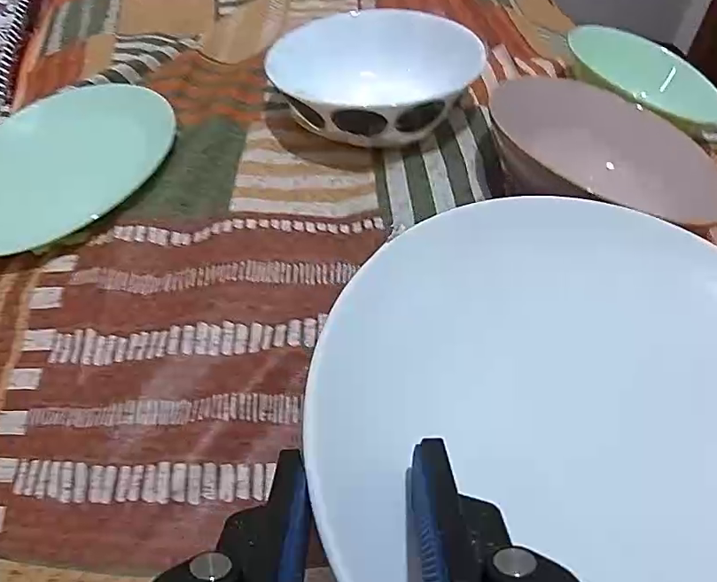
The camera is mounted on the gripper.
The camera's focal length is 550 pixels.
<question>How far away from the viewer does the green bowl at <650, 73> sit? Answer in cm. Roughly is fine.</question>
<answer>Estimated at 40 cm.</answer>
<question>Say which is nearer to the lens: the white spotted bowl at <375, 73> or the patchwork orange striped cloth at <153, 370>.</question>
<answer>That's the patchwork orange striped cloth.</answer>
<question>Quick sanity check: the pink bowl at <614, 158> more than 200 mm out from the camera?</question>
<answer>Yes</answer>
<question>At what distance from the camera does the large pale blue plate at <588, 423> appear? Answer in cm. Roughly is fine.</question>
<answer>14 cm or so.</answer>
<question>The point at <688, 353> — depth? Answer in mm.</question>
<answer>I'd say 157 mm.</answer>
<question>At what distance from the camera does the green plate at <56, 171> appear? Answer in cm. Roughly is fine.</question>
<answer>Around 33 cm.</answer>
